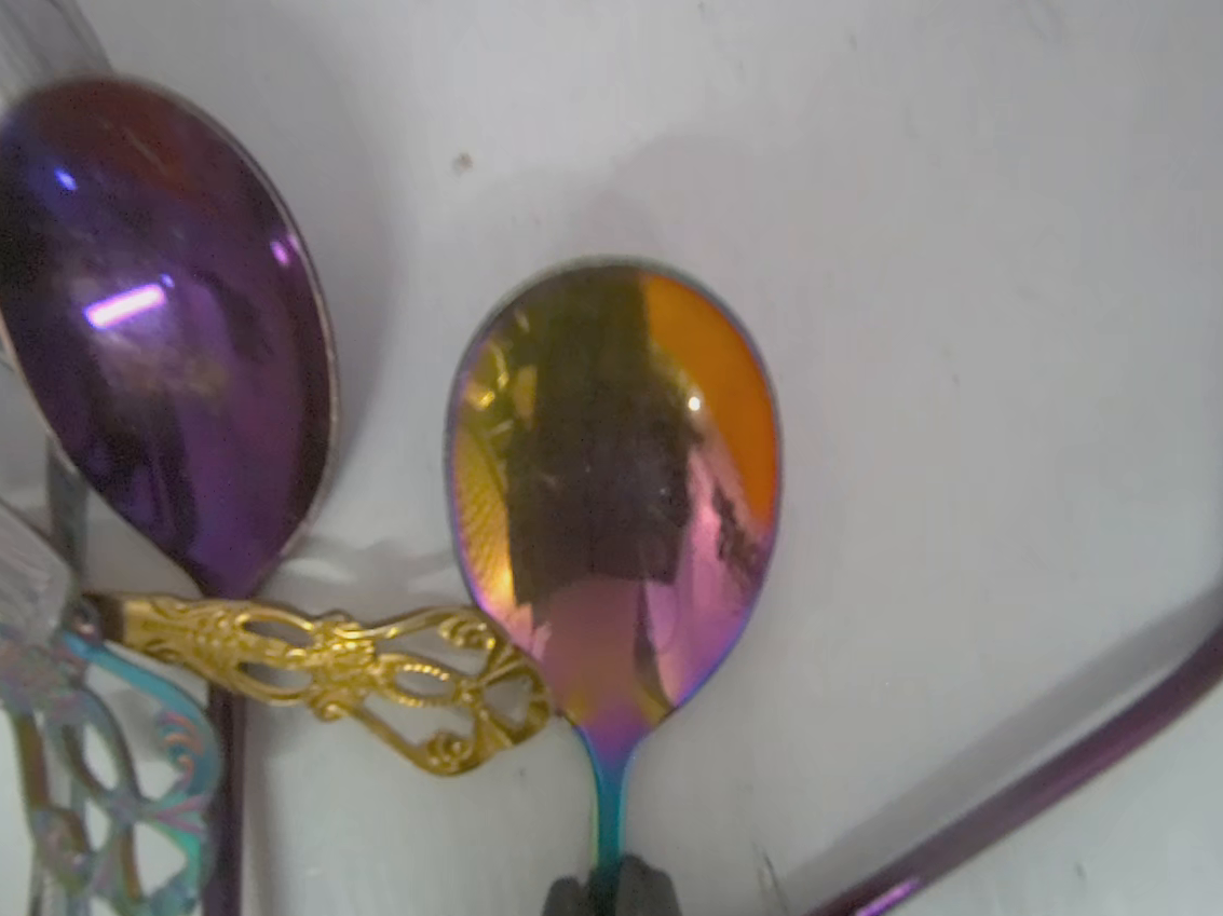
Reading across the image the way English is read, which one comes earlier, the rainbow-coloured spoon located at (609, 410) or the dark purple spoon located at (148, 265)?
the dark purple spoon
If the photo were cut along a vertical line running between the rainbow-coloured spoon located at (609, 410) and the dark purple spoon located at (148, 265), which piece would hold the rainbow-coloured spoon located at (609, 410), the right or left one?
right
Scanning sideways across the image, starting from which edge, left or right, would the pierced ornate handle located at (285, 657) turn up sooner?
left
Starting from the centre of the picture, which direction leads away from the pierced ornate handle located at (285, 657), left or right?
right
